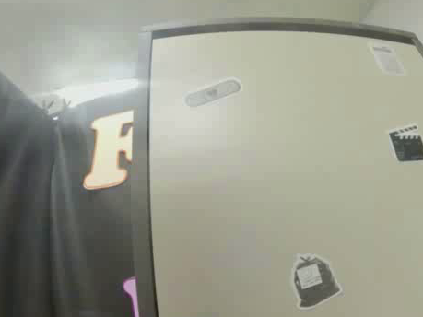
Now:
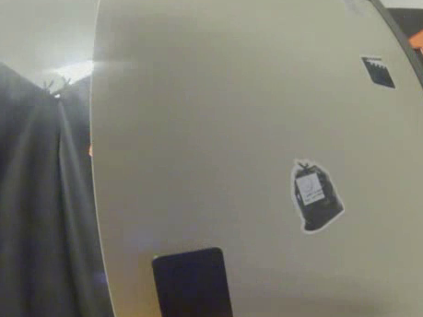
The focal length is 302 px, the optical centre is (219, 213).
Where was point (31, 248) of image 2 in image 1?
[13, 277]
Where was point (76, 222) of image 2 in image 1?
[61, 254]
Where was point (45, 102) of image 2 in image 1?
[42, 124]
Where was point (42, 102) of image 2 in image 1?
[39, 123]
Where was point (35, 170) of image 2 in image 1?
[24, 195]
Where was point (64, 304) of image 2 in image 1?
out of view
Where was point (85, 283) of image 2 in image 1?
out of view
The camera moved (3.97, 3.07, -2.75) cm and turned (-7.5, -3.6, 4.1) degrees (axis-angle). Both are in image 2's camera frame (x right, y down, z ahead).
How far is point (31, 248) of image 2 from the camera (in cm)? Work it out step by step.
Match in image 1: (13, 277)
Lens distortion: too large to triangulate
Estimated depth ≈ 75.9 cm
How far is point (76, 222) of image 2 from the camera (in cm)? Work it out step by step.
Match in image 1: (61, 254)
Lens distortion: too large to triangulate
Estimated depth ≈ 90.7 cm
